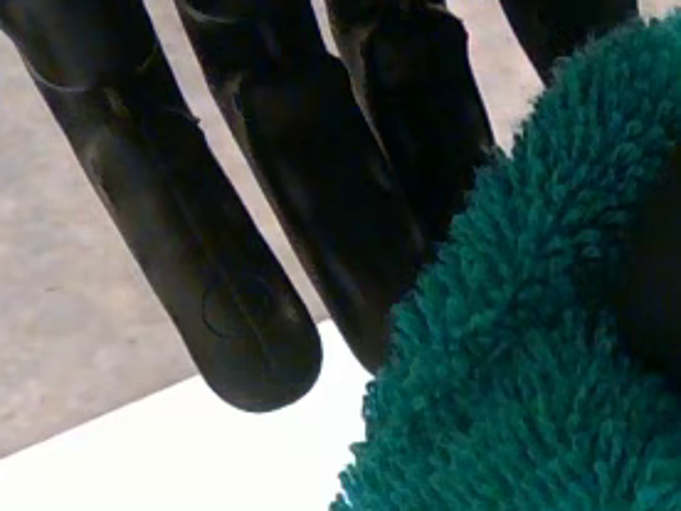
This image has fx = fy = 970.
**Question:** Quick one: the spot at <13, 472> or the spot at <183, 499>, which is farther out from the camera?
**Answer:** The spot at <13, 472>.

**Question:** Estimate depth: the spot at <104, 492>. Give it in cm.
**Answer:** 51.3 cm.

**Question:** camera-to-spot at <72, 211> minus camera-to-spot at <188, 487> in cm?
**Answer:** 17.3 cm.

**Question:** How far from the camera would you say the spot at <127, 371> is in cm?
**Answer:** 66.9 cm.

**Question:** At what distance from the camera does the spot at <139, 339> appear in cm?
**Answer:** 67.0 cm.

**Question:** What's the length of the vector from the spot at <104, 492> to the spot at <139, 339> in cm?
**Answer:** 17.1 cm.

